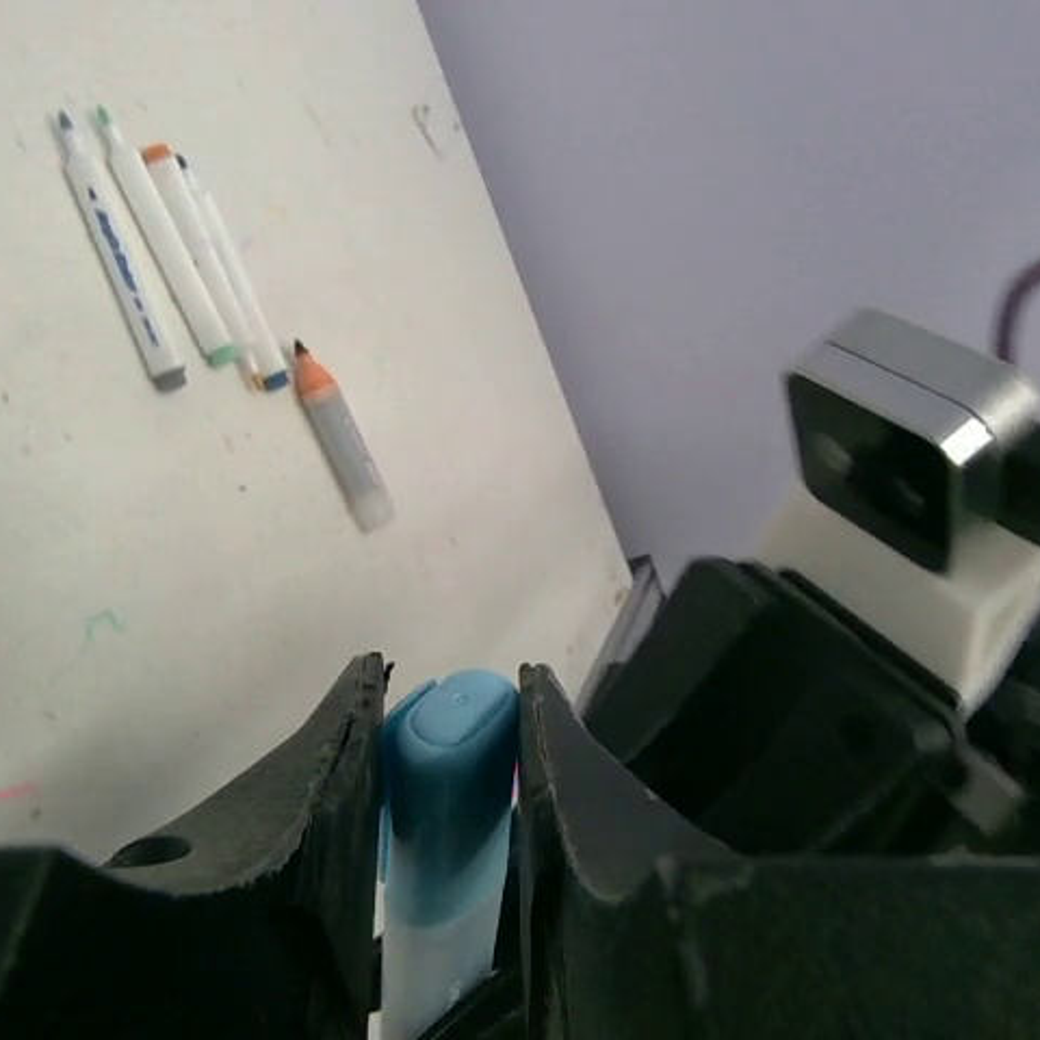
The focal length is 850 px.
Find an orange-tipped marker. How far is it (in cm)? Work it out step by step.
Pixel: (347, 453)
Endpoints: (296, 344), (379, 525)
Apparent span = √((379 - 296)² + (525 - 344)²) = 199 px
Physical span ≈ 10.1 cm
Depth = focal length × physical span / apparent span = 850 × 10.1 / 199 = 43.1 cm
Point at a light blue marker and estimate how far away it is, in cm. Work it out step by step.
Pixel: (87, 178)
Endpoints: (59, 113), (174, 389)
Apparent span = √((174 - 59)² + (389 - 113)²) = 299 px
Physical span ≈ 11.3 cm
Depth = focal length × physical span / apparent span = 850 × 11.3 / 299 = 32.1 cm
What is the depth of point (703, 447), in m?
0.81
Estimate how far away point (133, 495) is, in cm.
31.4
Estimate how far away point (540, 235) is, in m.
0.79
